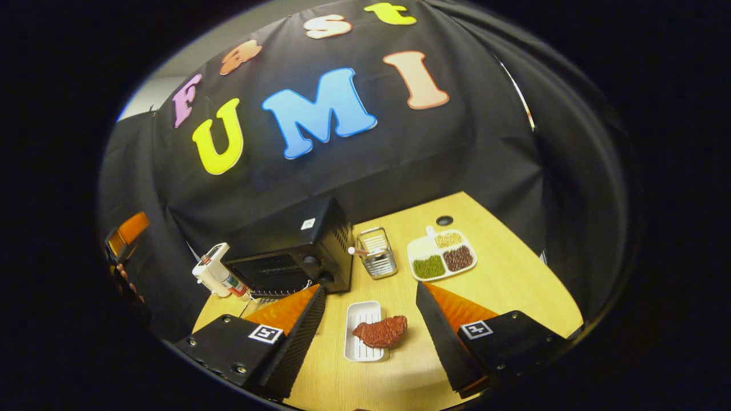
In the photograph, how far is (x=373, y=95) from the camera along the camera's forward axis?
0.499 metres

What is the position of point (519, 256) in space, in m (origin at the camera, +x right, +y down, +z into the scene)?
(0.364, 0.126, 0.307)

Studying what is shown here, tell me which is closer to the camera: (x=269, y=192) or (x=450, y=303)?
(x=450, y=303)

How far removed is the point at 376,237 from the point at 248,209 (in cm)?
56.1

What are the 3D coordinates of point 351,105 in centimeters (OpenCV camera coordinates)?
(-5.0, -39.2, 51.6)

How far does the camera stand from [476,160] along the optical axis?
22.85 inches

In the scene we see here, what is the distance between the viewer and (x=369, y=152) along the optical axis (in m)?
0.588

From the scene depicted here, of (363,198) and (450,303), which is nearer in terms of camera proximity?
(450,303)

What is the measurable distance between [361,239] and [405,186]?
28.7 cm

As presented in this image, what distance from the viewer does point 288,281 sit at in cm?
41.1

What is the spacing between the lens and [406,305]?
0.332 m

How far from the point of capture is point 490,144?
1.780 feet

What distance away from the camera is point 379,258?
429mm

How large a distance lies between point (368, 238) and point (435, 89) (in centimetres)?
61.7

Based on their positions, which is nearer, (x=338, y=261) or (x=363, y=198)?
(x=338, y=261)

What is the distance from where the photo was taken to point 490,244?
388 mm

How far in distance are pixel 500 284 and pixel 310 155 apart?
68.5cm
